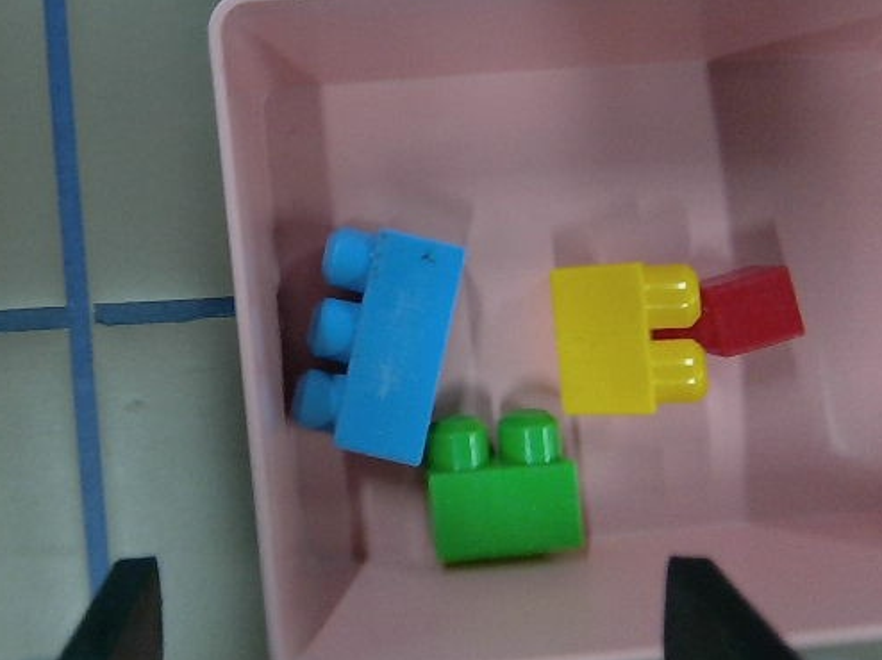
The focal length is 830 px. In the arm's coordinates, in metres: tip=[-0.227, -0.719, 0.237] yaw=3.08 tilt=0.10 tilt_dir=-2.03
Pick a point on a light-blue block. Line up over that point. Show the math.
Light-blue block: pixel (391, 338)
Where the gripper would land: (369, 403)
Offset right in the image ≈ 0.010 m
Offset up in the image ≈ 0.027 m
Image right, in the arm's axes = (cos(yaw), sin(yaw)) = (cos(3.08), sin(3.08)) = (-0.998, 0.062)
Image up, in the arm's axes = (-sin(yaw), cos(yaw)) = (-0.062, -0.998)
Move = offset right × image right + offset up × image up = 0.010 × (-0.998, 0.062) + 0.027 × (-0.062, -0.998) = (-0.012, -0.026) m
Goal = tip + move = (-0.227, -0.719) + (-0.012, -0.026) = (-0.239, -0.745) m
Distance to move = √((-0.012)² + (-0.026)²) = 0.029 m
Lined up before moving (within 0.02 m)? 0.029 ≥ 0.02, so no
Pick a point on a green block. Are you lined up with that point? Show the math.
Green block: pixel (506, 507)
Where the gripper would land: (369, 403)
Offset right in the image ≈ 0.058 m
Offset up in the image ≈ -0.047 m
Image right, in the arm's axes = (cos(yaw), sin(yaw)) = (cos(3.08), sin(3.08)) = (-0.998, 0.062)
Image up, in the arm's axes = (-sin(yaw), cos(yaw)) = (-0.062, -0.998)
Move = offset right × image right + offset up × image up = 0.058 × (-0.998, 0.062) + (-0.047) × (-0.062, -0.998) = (-0.055, 0.051) m
Goal = tip + move = (-0.227, -0.719) + (-0.055, 0.051) = (-0.282, -0.668) m
Distance to move = √((-0.055)² + 0.051²) = 0.075 m
Lined up (within 0.02 m)? 0.075 ≥ 0.02, so no
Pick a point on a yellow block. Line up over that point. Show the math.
Yellow block: pixel (618, 370)
Where the gripper would land: (369, 403)
Offset right in the image ≈ 0.104 m
Offset up in the image ≈ 0.011 m
Image right, in the arm's axes = (cos(yaw), sin(yaw)) = (cos(3.08), sin(3.08)) = (-0.998, 0.062)
Image up, in the arm's axes = (-sin(yaw), cos(yaw)) = (-0.062, -0.998)
Move = offset right × image right + offset up × image up = 0.104 × (-0.998, 0.062) + 0.011 × (-0.062, -0.998) = (-0.104, -0.005) m
Goal = tip + move = (-0.227, -0.719) + (-0.104, -0.005) = (-0.331, -0.724) m
Distance to move = √((-0.104)² + (-0.005)²) = 0.104 m
Lined up before moving (within 0.02 m)? 0.104 ≥ 0.02, so no
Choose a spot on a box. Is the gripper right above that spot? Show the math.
Box: pixel (713, 116)
Where the gripper would land: (369, 403)
Offset right in the image ≈ 0.170 m
Offset up in the image ≈ 0.126 m
Image right, in the arm's axes = (cos(yaw), sin(yaw)) = (cos(3.08), sin(3.08)) = (-0.998, 0.062)
Image up, in the arm's axes = (-sin(yaw), cos(yaw)) = (-0.062, -0.998)
Move = offset right × image right + offset up × image up = 0.170 × (-0.998, 0.062) + 0.126 × (-0.062, -0.998) = (-0.177, -0.115) m
Goal = tip + move = (-0.227, -0.719) + (-0.177, -0.115) = (-0.404, -0.834) m
Distance to move = √((-0.177)² + (-0.115)²) = 0.211 m
Lined up (within 0.02 m)? 0.211 ≥ 0.02, so no
